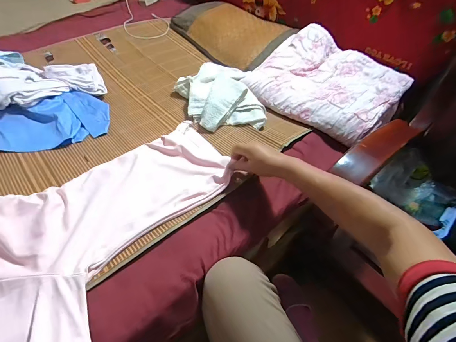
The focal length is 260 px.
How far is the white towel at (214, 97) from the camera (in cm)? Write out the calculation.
Edges: (174, 86), (265, 122)
Actual size ≈ 30.6 cm
Size in pixels = √((265 − 174)² + (122 − 86)²) = 98 px
Distance = focal length × actual size / size in pixels = 260 × 30.6 / 98 = 81.2 cm
